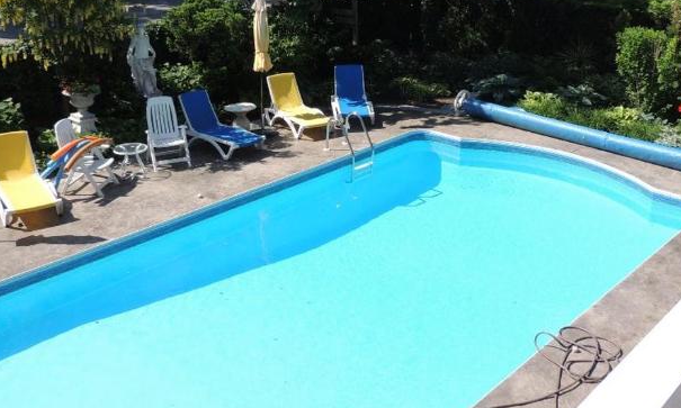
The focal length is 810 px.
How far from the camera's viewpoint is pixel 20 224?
10119 millimetres

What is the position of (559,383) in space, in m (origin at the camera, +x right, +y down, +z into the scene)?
(1.84, 1.51, 6.64)

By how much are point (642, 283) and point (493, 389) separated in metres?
2.65

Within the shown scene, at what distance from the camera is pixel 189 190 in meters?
11.2

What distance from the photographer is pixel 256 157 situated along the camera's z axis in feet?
41.3

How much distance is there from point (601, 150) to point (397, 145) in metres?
3.32

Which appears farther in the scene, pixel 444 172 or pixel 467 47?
pixel 467 47

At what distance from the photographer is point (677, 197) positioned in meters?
10.7

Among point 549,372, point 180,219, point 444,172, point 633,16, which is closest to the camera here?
point 549,372

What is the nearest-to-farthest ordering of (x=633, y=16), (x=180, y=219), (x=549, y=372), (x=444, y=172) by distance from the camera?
1. (x=549, y=372)
2. (x=180, y=219)
3. (x=444, y=172)
4. (x=633, y=16)

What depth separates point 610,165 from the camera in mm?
12000

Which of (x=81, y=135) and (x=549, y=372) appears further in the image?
(x=81, y=135)

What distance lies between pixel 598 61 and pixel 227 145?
8.07 meters

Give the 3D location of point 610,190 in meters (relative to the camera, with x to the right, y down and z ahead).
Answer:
(4.05, -0.20, 11.84)

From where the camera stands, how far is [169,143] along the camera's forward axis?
1203 centimetres

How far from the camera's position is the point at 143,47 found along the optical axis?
12.4 metres

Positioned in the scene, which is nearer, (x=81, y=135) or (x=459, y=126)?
(x=81, y=135)

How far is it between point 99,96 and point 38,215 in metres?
3.29

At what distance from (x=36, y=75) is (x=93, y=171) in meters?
2.28

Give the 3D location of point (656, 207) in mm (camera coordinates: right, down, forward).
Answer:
(4417, 47, 10970)

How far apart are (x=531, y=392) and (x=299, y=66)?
962cm

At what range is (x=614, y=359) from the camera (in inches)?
271

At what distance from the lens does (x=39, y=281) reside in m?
9.14
